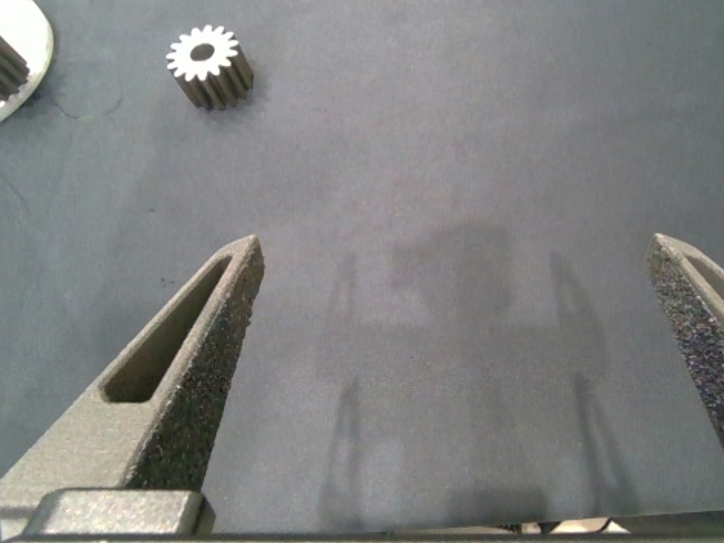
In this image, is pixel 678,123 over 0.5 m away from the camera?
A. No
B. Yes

A

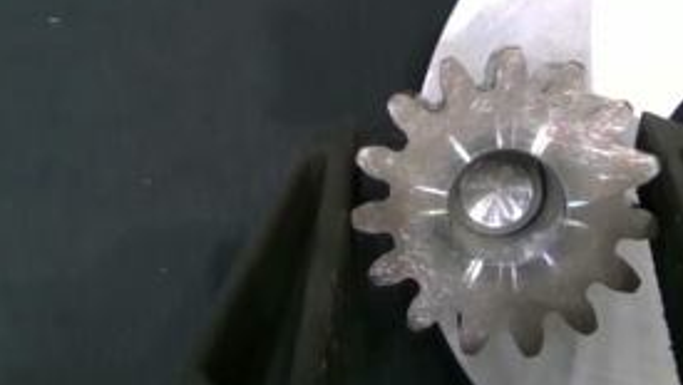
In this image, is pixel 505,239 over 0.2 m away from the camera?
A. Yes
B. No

B

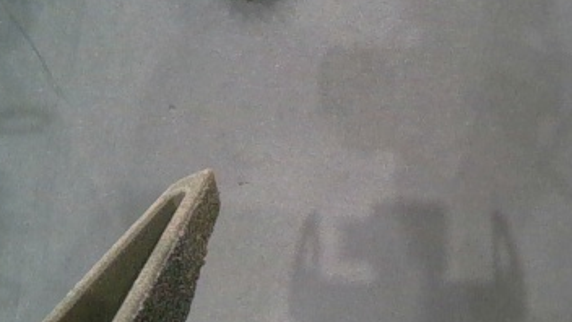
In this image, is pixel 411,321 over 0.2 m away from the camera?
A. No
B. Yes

B

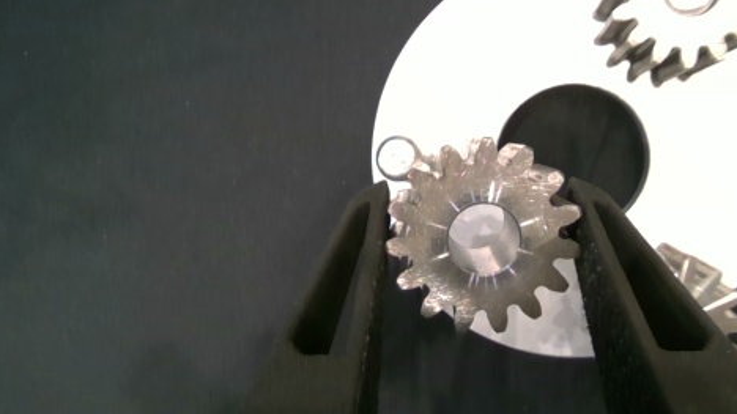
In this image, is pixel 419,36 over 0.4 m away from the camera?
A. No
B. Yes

A

